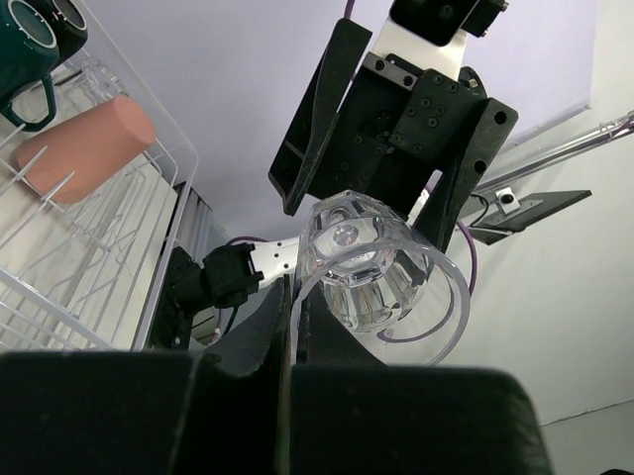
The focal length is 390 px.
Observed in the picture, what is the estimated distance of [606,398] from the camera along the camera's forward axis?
2077mm

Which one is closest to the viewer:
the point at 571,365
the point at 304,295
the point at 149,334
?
the point at 304,295

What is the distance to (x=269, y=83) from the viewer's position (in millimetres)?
700

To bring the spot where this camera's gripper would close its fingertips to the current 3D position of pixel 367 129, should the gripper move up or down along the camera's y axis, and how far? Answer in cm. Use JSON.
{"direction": "up", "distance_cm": 8.5}

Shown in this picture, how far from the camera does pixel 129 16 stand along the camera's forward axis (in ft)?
1.982

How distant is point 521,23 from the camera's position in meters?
0.713

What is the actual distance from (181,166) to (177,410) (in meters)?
0.814

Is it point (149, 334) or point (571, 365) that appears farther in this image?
point (571, 365)

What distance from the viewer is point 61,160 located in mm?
414

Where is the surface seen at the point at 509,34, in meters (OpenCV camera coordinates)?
(0.366, -0.389, 0.723)

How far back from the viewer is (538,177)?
1010 mm

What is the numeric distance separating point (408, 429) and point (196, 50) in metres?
0.734

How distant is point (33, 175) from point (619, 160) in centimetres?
126.1

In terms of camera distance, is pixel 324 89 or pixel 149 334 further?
pixel 149 334

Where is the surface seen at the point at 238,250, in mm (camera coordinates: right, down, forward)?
(-114, 16, 573)

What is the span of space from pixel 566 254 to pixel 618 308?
0.498 metres

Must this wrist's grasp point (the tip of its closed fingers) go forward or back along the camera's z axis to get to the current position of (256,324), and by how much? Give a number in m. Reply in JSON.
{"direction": "back", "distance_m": 0.054}

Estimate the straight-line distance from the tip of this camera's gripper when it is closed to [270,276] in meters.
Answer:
0.429

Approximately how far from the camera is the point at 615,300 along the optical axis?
4.741 ft

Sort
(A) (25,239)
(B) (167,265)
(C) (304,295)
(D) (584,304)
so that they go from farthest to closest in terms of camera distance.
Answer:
(D) (584,304), (B) (167,265), (A) (25,239), (C) (304,295)

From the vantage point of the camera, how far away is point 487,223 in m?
0.862

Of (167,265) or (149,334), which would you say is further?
(167,265)

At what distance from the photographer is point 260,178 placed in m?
0.831

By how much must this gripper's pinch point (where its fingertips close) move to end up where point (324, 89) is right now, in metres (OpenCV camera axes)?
(0.011, -0.096, 0.052)

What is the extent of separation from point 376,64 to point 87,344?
42.8 cm

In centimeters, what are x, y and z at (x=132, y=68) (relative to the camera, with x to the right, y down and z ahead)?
(-30.7, -28.8, 64.4)

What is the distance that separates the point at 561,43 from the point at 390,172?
75.4cm
